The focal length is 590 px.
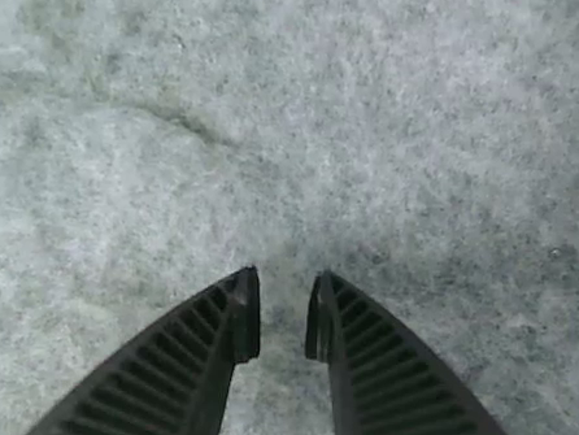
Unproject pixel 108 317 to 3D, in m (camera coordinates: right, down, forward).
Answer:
(-0.042, 0.023, 0.137)

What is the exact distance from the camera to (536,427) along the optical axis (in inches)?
5.21

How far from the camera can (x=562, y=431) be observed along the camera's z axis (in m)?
0.132

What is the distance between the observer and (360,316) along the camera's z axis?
110mm

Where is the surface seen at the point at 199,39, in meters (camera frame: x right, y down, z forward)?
(-0.021, -0.042, 0.139)

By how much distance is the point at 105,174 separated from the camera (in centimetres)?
13.8

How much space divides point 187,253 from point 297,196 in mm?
29

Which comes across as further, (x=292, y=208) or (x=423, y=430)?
(x=292, y=208)

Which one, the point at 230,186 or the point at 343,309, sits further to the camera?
the point at 230,186

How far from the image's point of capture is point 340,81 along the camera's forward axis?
13.7cm

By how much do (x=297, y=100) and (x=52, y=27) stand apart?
0.201 ft

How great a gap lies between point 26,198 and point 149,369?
6.7 centimetres

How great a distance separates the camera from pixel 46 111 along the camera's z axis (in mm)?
138

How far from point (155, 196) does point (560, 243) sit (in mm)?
93

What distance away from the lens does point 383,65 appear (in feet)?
0.449

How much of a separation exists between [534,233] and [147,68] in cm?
9.7

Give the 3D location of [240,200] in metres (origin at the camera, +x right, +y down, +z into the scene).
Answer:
(-0.011, -0.004, 0.137)

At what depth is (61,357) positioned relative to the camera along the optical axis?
0.451 ft

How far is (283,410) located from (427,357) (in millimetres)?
50

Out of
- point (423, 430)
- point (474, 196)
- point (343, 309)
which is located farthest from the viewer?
point (474, 196)

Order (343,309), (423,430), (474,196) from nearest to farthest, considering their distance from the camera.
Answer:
1. (423,430)
2. (343,309)
3. (474,196)

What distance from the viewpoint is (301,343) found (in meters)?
0.136
